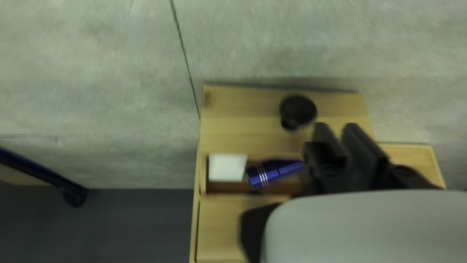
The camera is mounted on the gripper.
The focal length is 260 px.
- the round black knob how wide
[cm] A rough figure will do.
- around 3cm
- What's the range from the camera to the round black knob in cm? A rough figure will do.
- around 22cm
